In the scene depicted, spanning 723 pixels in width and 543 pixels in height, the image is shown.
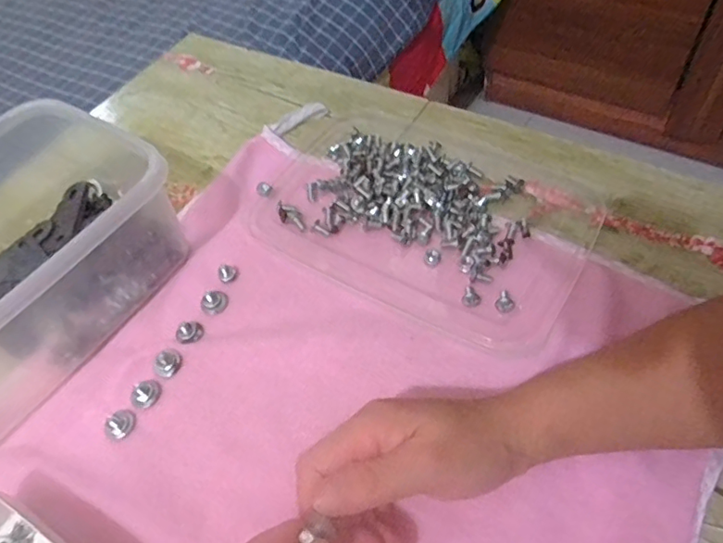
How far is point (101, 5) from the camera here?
0.895 m

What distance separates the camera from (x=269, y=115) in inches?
19.70

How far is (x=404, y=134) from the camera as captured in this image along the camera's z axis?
458mm

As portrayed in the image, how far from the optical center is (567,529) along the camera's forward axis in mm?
276

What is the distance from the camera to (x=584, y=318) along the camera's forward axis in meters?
0.341

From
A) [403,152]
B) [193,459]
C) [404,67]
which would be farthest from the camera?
[404,67]

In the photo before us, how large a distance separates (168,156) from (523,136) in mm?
305

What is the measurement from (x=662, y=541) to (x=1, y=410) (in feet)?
1.269

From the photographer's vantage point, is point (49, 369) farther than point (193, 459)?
Yes

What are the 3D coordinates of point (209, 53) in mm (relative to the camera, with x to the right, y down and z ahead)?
(-162, -232, 580)

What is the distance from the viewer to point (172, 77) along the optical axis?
0.560m

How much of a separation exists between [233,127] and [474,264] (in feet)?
0.869

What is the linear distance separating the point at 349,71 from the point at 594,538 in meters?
0.730

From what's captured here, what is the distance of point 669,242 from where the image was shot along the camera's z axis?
376 millimetres

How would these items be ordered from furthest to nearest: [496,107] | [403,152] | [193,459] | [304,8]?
1. [496,107]
2. [304,8]
3. [403,152]
4. [193,459]

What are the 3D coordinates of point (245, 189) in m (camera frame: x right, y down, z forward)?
(-0.092, -0.065, 0.432)

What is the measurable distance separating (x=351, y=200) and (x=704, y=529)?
290 millimetres

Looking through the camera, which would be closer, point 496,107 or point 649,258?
point 649,258

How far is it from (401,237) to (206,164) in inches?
7.70

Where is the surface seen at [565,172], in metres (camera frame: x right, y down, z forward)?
(0.156, -0.076, 0.418)

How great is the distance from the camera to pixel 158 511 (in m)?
0.301

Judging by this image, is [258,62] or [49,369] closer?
[49,369]

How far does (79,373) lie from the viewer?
0.356 metres
